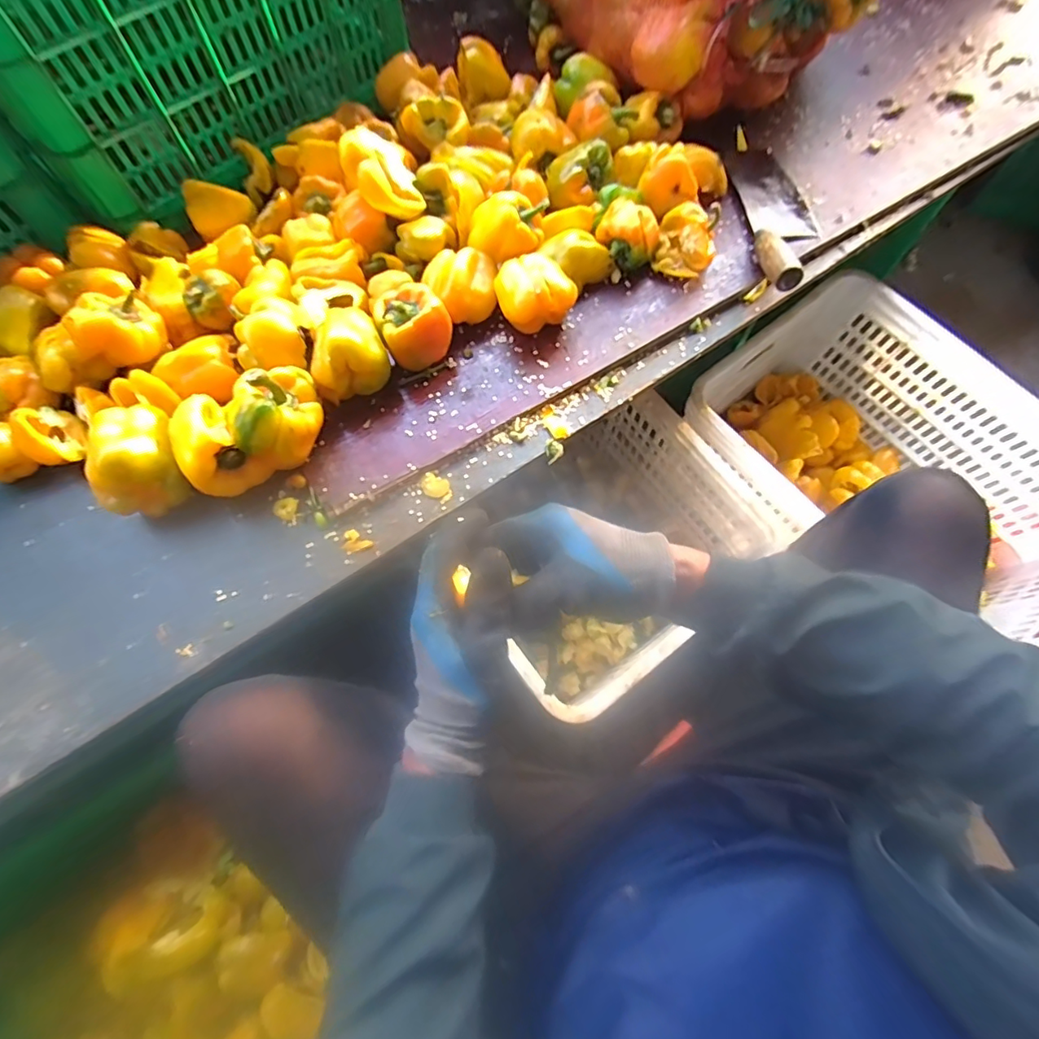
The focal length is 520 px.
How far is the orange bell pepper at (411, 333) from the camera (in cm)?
57.2
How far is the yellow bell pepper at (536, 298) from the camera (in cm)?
59.1
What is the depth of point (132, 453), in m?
0.48
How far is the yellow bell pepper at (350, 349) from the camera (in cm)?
55.7
